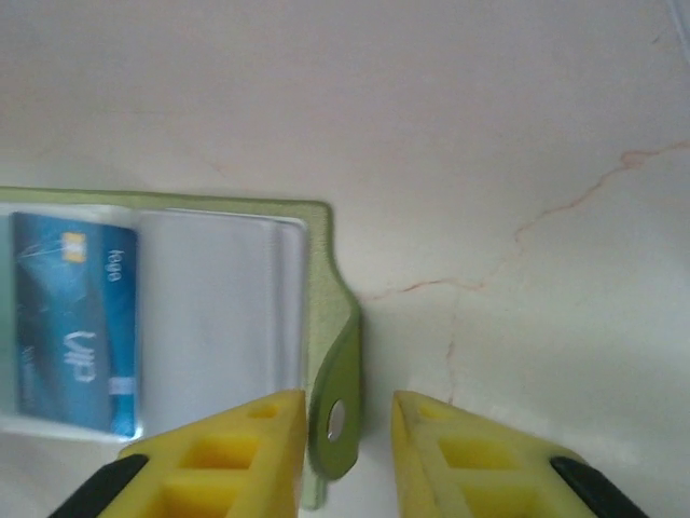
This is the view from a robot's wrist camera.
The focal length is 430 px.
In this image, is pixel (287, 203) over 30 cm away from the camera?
no
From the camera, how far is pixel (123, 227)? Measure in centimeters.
15.8 cm
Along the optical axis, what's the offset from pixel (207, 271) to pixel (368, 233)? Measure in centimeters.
-2.6 cm
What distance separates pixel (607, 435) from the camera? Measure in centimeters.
10.1 cm
